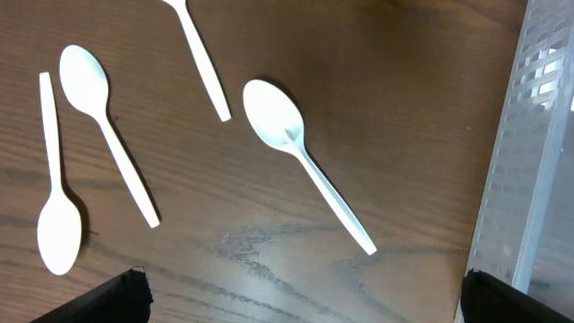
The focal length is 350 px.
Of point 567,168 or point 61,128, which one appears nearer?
point 567,168

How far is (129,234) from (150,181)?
48 millimetres

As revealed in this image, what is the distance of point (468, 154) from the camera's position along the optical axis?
27.3 cm

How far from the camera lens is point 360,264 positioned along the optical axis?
0.280m

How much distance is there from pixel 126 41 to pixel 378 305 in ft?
0.992

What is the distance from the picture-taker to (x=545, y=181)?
0.187 metres

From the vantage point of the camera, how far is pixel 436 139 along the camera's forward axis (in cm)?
27.5

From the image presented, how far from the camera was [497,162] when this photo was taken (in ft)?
0.847

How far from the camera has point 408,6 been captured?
0.277 meters

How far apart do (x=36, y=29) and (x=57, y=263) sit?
197mm

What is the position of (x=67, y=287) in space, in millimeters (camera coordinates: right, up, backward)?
(-187, -107, -300)

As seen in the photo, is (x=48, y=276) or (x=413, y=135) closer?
(x=413, y=135)

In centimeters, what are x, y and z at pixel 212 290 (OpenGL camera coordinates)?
(-6.2, -10.7, -29.0)

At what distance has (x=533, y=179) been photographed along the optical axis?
0.635 feet

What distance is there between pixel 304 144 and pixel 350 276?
11.4 centimetres

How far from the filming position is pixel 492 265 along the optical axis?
0.230 m

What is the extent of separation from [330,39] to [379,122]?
7.9 cm

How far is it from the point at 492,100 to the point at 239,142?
8.15 inches

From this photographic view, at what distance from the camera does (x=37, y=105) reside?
0.302 m

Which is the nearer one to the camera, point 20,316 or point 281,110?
point 281,110

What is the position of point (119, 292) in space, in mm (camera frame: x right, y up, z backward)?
(-40, -31, -83)
